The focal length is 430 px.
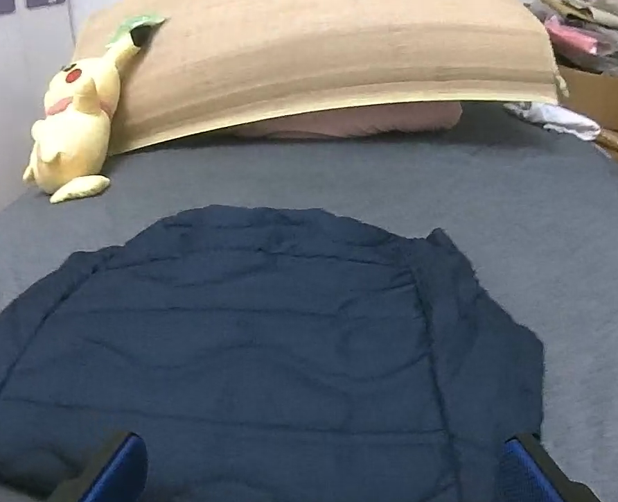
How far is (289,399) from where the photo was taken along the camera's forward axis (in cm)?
25.3

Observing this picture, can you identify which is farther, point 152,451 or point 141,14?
point 141,14

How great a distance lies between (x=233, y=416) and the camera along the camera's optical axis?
0.243m

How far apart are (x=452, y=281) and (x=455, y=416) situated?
133 millimetres

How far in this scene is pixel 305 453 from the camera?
0.736 feet

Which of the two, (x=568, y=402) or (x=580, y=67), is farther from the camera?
(x=580, y=67)

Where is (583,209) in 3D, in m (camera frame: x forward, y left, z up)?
(0.592, -0.443, 0.082)

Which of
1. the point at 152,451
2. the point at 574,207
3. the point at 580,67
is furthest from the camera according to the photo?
the point at 580,67

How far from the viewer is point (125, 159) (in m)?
0.883

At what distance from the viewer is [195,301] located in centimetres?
33.1

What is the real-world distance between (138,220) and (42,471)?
0.442 metres

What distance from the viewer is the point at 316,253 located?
397 mm

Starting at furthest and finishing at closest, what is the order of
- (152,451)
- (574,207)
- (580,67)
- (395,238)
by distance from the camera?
(580,67), (574,207), (395,238), (152,451)

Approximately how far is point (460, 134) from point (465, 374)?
2.664ft

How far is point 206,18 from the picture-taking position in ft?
2.786

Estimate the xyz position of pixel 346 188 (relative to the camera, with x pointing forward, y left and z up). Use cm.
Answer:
(66.5, -5.7, 9.8)

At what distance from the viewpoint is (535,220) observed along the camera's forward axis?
55.4cm

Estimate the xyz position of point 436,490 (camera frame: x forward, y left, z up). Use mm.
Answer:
(206, -73, -134)

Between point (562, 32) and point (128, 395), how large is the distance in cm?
172.3

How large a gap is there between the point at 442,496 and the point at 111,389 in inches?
8.91

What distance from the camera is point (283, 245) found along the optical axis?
15.79 inches

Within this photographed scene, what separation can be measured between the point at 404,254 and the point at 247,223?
0.158m

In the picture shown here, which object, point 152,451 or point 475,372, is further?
point 475,372
